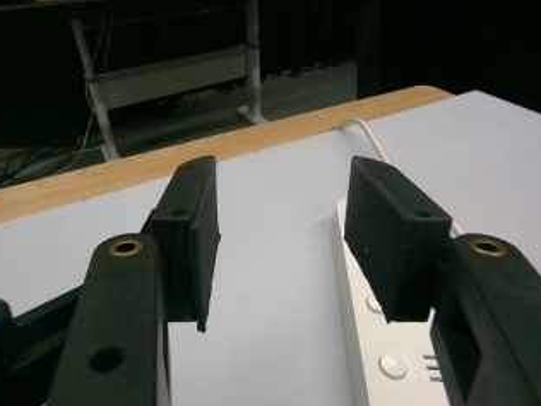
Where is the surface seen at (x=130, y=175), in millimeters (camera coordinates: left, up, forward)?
(174, 34, 457)

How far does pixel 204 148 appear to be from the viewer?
0.511 m

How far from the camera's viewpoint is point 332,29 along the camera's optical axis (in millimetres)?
2727

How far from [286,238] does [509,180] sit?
26.3 cm

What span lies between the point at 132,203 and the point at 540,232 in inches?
15.53

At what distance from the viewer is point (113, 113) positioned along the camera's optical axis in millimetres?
2030

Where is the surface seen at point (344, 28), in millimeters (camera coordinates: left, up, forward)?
(-549, 1294, 2768)

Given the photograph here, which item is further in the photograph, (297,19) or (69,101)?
(297,19)

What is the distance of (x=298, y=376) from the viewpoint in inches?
9.36

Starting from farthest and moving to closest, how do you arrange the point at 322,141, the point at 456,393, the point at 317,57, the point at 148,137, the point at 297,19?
the point at 317,57 > the point at 297,19 > the point at 148,137 > the point at 322,141 > the point at 456,393

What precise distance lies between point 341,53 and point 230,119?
126.9 cm

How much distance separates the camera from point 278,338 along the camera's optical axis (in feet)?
0.850

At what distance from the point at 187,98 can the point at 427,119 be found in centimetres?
205.2

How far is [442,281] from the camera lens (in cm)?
8.0

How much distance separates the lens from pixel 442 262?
0.267 ft

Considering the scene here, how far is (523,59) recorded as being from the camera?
3.478ft

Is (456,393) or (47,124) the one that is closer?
(456,393)
